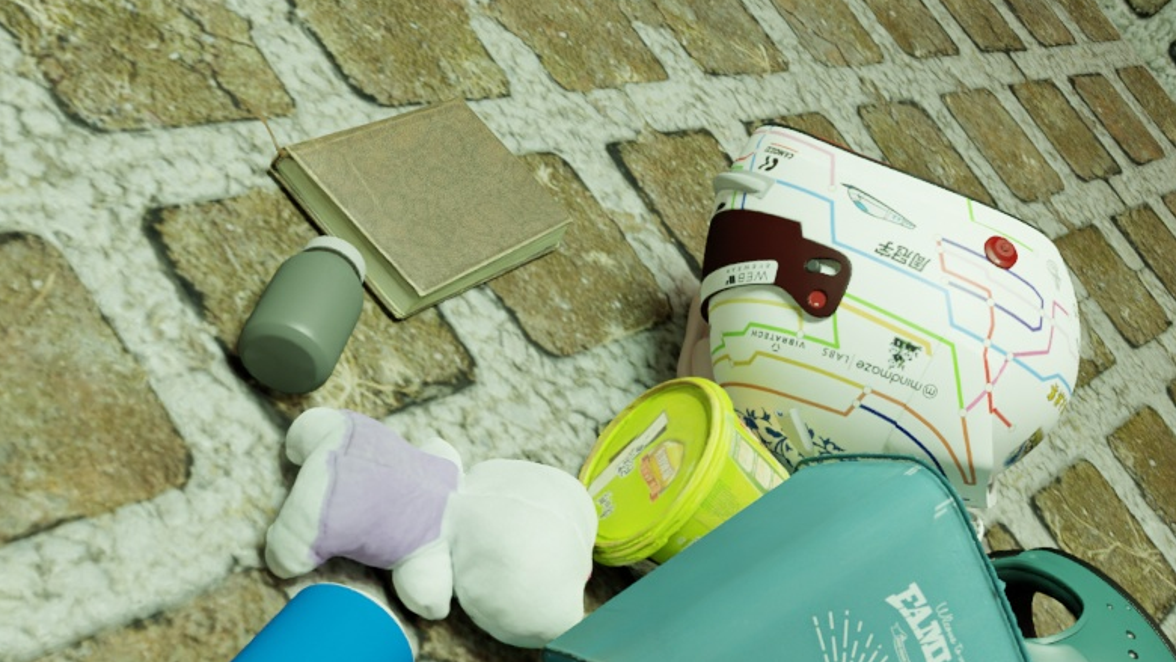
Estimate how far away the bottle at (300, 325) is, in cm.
88.7
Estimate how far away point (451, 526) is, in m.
0.813
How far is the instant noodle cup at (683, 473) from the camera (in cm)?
96.6
